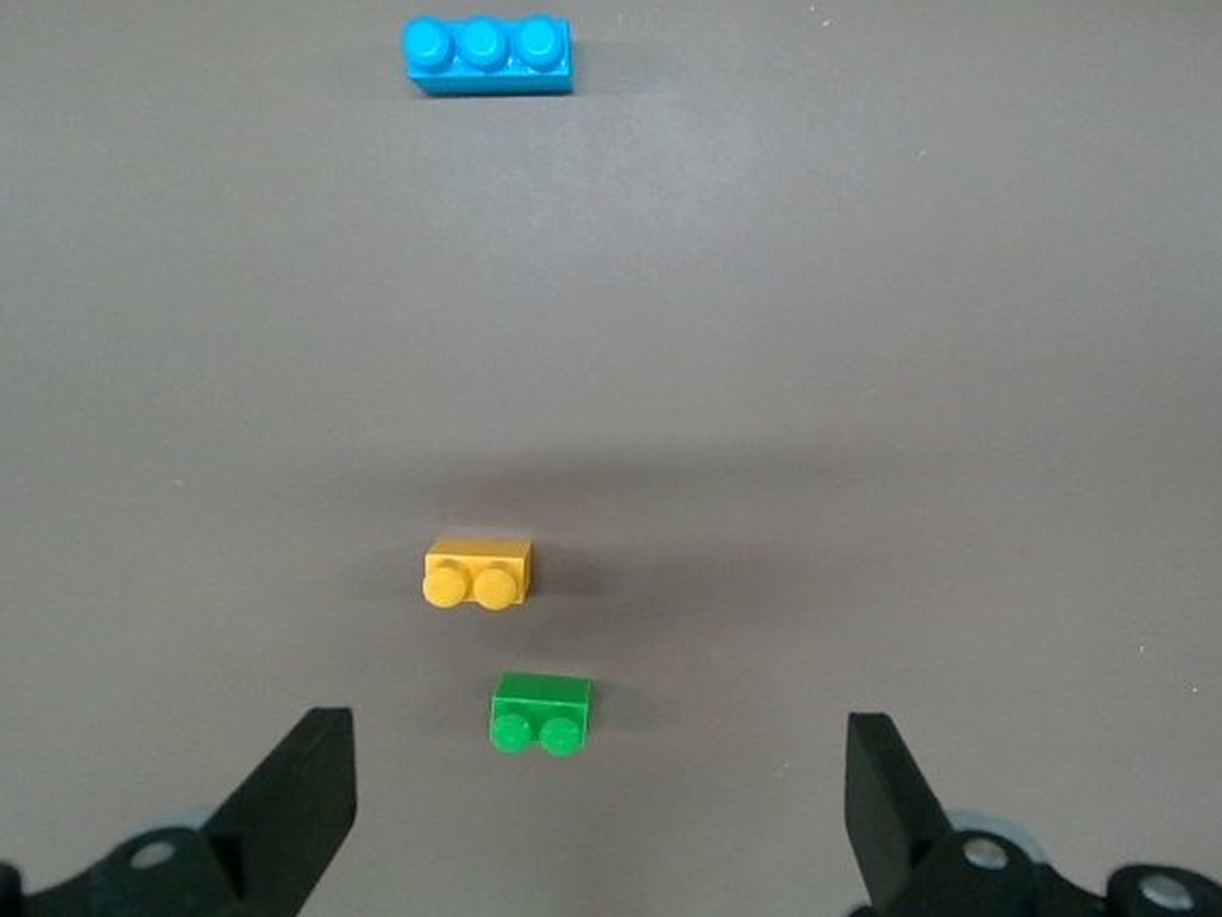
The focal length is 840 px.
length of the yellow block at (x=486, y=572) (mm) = 65
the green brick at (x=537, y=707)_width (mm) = 61
